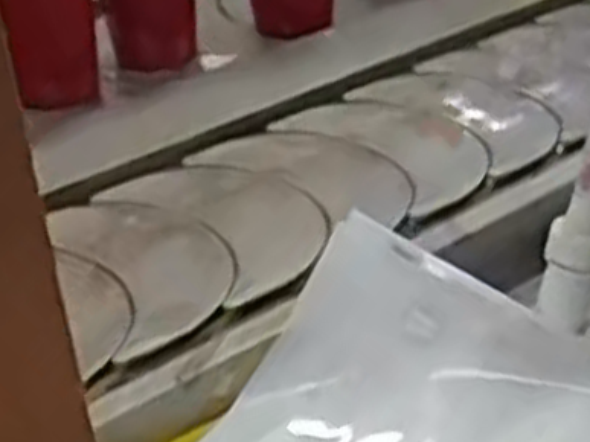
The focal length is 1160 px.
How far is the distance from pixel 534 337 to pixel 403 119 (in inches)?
11.17

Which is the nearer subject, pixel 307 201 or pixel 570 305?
pixel 570 305

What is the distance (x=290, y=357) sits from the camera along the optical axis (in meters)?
0.660

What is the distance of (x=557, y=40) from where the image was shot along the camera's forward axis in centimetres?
101.9

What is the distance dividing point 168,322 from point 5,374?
0.472m

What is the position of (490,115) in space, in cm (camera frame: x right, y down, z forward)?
(15.5, -8.4, 91.2)

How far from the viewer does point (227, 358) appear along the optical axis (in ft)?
2.152

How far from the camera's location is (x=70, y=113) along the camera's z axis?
3.031ft

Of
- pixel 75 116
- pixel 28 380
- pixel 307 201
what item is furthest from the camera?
pixel 75 116

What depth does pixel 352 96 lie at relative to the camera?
92.6 cm

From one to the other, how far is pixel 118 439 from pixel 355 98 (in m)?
0.386

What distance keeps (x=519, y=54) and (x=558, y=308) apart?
15.94 inches

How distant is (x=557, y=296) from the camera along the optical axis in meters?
0.657

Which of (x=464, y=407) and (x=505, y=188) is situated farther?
(x=505, y=188)

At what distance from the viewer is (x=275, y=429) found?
0.643 meters

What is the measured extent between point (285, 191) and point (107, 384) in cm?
22.3

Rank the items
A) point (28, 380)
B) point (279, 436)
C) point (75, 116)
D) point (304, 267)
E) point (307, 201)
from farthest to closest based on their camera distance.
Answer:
point (75, 116) > point (307, 201) > point (304, 267) > point (279, 436) > point (28, 380)

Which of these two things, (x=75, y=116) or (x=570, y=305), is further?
(x=75, y=116)

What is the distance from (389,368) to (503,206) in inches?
7.48

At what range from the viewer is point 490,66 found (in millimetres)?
994

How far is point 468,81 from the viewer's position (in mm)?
974

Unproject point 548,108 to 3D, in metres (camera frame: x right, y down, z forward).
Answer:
(0.202, -0.090, 0.913)

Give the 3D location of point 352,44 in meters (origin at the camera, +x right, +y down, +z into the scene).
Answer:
(0.052, -0.159, 1.037)
